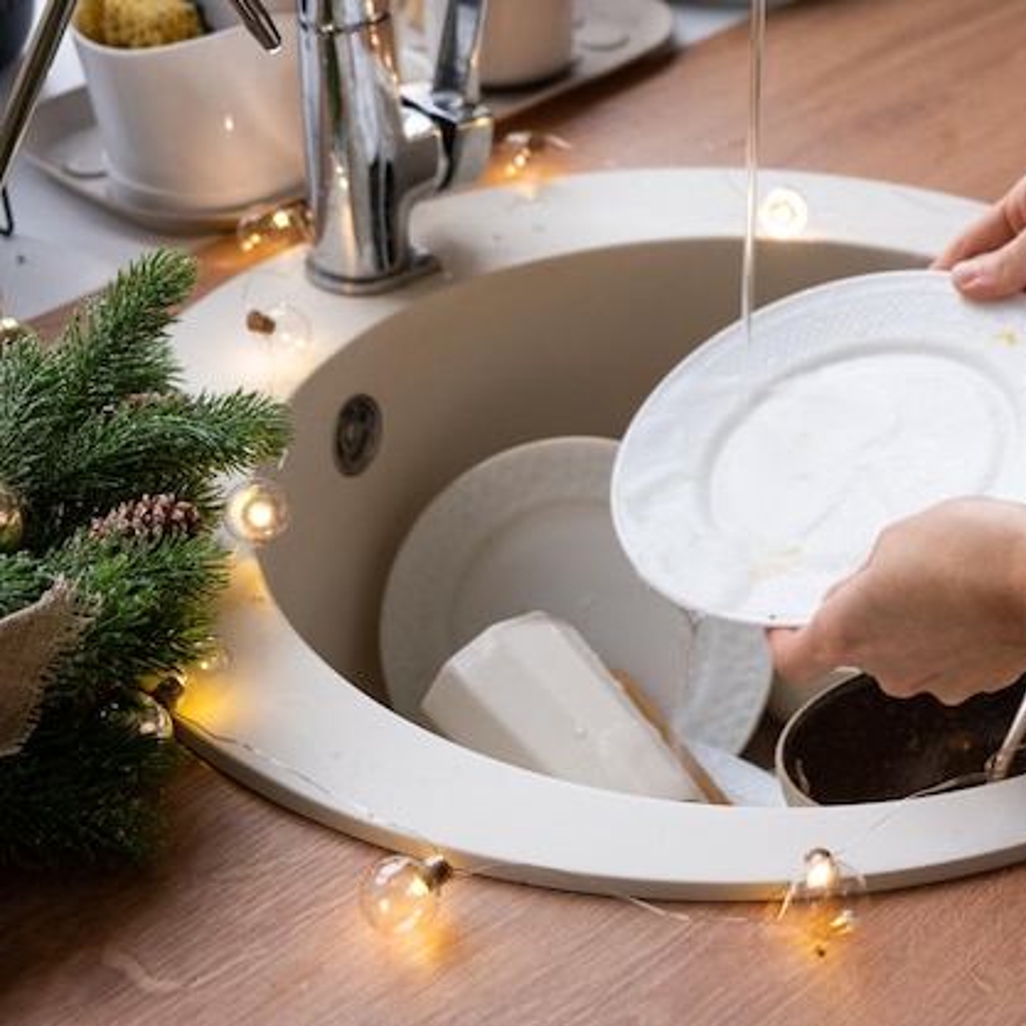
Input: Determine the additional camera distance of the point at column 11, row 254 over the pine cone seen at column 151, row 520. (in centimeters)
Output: 25.2cm.
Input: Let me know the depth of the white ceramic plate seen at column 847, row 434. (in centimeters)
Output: 110.1cm.
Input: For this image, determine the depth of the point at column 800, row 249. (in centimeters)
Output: 122.2cm.
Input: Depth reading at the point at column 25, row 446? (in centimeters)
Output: 94.2cm.
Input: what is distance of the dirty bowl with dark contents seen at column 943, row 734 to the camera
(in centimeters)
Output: 106.1cm.
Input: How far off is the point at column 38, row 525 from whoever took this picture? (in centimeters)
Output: 94.4cm.
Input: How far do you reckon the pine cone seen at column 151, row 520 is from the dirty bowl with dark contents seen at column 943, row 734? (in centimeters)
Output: 32.7cm.
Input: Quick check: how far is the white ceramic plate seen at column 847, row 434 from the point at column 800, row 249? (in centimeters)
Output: 15.2cm.
